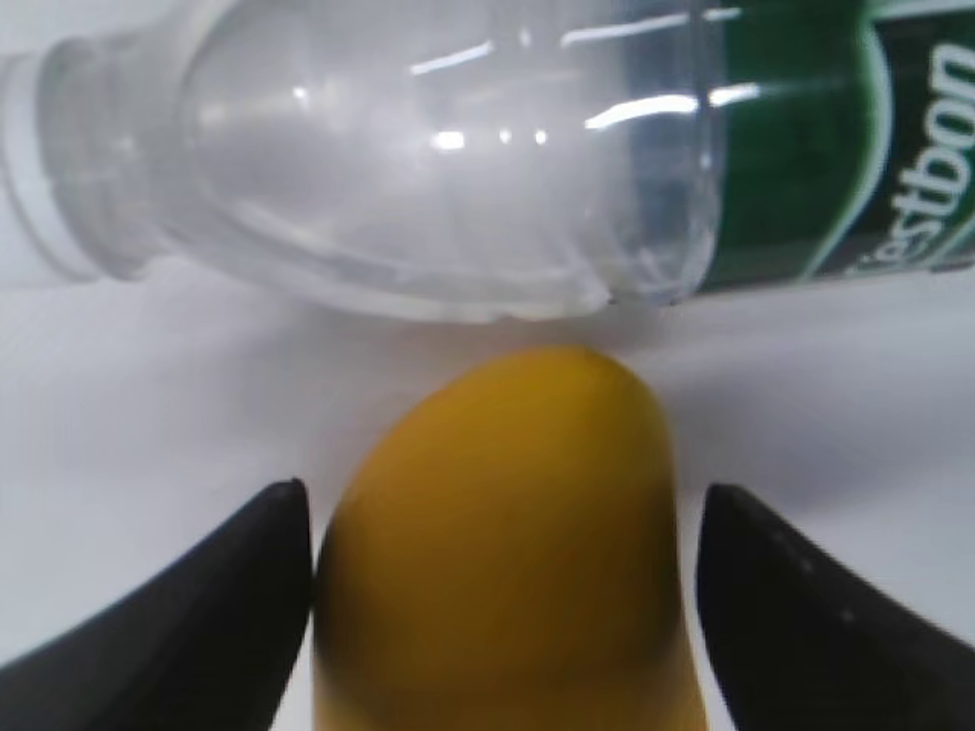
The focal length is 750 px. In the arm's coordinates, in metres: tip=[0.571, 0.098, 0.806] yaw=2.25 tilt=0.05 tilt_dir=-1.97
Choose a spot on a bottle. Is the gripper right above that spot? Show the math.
Bottle: pixel (476, 160)
Going straight down, the gripper lands at: (504, 561)
Offset right in the image: about -0.005 m
Offset up in the image: about 0.064 m
Image right, in the arm's axes = (cos(yaw), sin(yaw)) = (cos(2.25), sin(2.25)) = (-0.628, 0.778)
Image up, in the arm's axes = (-sin(yaw), cos(yaw)) = (-0.778, -0.628)
Move = offset right * image right + offset up * image up = -0.005 * (-0.628, 0.778) + 0.064 * (-0.778, -0.628) = (-0.047, -0.044) m
Target = tip + move = (0.571, 0.098) + (-0.047, -0.044) = (0.524, 0.054) m
Length of the move = sqrt((-0.047)^2 + (-0.044)^2) = 0.064 m
Lined up (within 0.02 m)? 0.064 >= 0.02, so no
